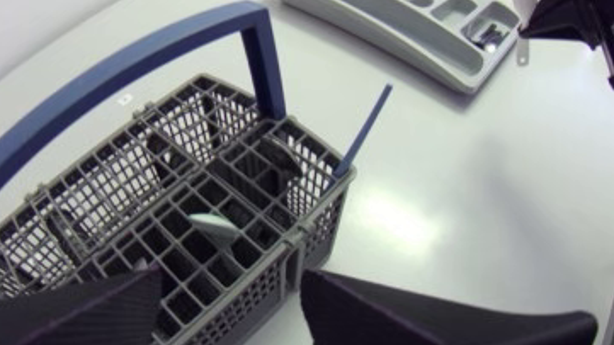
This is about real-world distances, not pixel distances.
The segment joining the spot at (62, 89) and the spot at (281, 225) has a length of 0.138 metres.
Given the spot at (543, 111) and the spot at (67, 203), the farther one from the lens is the spot at (543, 111).
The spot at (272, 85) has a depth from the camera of 0.233 metres.
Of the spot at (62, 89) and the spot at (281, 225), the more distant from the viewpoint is the spot at (281, 225).
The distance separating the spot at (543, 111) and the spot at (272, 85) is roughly 0.422 metres.
